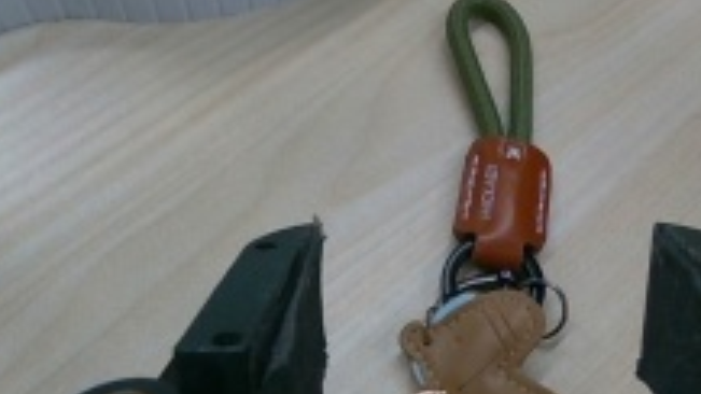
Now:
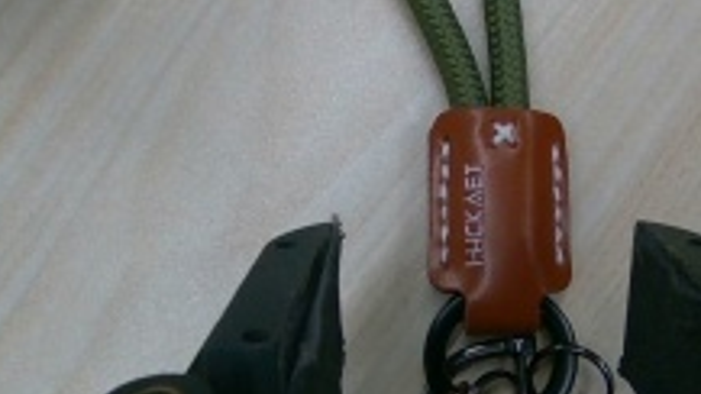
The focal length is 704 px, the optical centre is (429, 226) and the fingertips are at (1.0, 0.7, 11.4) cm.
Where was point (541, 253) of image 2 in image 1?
[527, 222]
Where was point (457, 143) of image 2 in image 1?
[483, 155]
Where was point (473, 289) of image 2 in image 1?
[481, 234]
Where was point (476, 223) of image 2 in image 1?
[489, 195]
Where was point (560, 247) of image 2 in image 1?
[541, 223]
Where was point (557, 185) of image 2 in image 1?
[542, 191]
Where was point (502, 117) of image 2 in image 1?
[514, 144]
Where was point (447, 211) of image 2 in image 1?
[471, 193]
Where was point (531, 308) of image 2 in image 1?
[518, 251]
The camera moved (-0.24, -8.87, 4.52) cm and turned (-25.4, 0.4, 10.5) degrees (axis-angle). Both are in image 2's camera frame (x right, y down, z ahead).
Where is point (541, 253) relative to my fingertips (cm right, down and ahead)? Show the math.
Same point in image 1: (527, 222)
Lens distortion: small
Corrected for the turn = (527, 222) rotated by (25.4, -0.4, -10.5) degrees = (499, -132)
Parallax in y = -132 - 253 = -385 px
Pixels from centre = -132 - 226 = -358 px
Depth = (focal length × move down - pixels from centre × move ahead) / parallax = (704 × (-8.87) - (-358) × 4.52) / (-385) = (-6244.48 - (-1618.16)) / (-385) = -4626.32 / (-385) = 12.0 cm
Right of the camera = (x - centre x) × depth / focal length = (541 - 429) × 12.0 / 704 = 1.9 cm
Down from the camera = (y - centre y) × depth / focal length = (253 - 226) × 12.0 / 704 = 0.5 cm
Offset = (right, down, depth) - fingertips = (1.9, 0.5, 12.0) - (1.0, 0.7, 11.4) = (0.9, -0.2, 0.6) cm
Would the fingertips close on that exact spot? maybe
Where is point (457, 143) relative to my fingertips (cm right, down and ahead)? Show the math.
Same point in image 1: (483, 155)
Lens distortion: small
Corrected for the turn = (483, 155) rotated by (25.4, -0.4, -10.5) degrees = (438, -208)
Parallax in y = -208 - 143 = -351 px
Pixels from centre = -208 - 226 = -434 px
Depth = (focal length × move down - pixels from centre × move ahead) / parallax = (704 × (-8.87) - (-434) × 4.52) / (-351) = (-6244.48 - (-1961.68)) / (-351) = -4282.8 / (-351) = 12.2 cm
Right of the camera = (x - centre x) × depth / focal length = (457 - 429) × 12.2 / 704 = 0.5 cm
Down from the camera = (y - centre y) × depth / focal length = (143 - 226) × 12.2 / 704 = -1.4 cm
Offset = (right, down, depth) - fingertips = (0.5, -1.4, 12.2) - (1.0, 0.7, 11.4) = (-0.5, -2.1, 0.8) cm
Would the fingertips close on that exact spot? no
